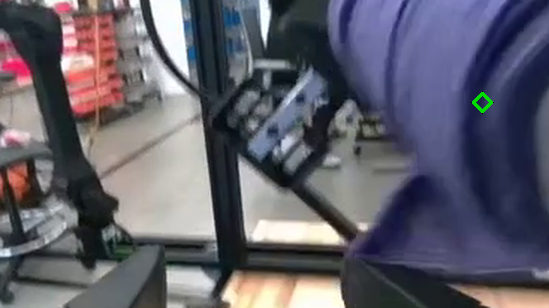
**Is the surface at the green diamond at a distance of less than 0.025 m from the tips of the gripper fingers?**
no

